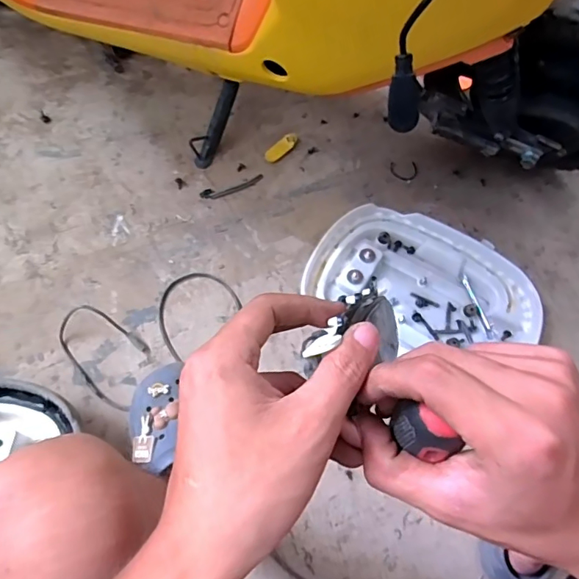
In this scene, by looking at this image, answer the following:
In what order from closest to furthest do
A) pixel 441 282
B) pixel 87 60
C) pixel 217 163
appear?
1. pixel 441 282
2. pixel 217 163
3. pixel 87 60

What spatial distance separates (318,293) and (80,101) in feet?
2.02

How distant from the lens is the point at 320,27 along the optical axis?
1.731ft

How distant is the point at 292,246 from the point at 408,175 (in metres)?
0.27

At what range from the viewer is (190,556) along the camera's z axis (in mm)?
184

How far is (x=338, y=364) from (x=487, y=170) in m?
0.81

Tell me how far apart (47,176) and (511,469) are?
2.970 feet

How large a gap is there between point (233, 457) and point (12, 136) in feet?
3.08

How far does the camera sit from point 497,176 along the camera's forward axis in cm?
90.5

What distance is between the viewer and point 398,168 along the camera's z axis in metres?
0.91

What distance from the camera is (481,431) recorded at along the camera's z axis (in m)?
0.18

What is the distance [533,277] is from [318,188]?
400 mm

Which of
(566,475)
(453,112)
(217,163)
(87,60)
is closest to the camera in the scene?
(566,475)

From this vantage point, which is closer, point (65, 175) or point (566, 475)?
point (566, 475)

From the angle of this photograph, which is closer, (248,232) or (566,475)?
(566,475)

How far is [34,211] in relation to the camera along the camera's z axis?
839 millimetres

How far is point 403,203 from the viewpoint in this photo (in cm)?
87.9

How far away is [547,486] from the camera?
17.9cm

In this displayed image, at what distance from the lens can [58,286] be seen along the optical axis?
79.2 centimetres

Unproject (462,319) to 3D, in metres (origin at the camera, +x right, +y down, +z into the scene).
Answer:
(0.275, 0.047, 0.772)

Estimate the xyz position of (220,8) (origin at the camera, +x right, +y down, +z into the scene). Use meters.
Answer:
(-0.100, -0.409, 0.707)

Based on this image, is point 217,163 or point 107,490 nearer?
point 107,490

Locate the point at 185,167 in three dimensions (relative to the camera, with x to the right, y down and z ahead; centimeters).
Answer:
(-19.2, -22.5, 89.5)
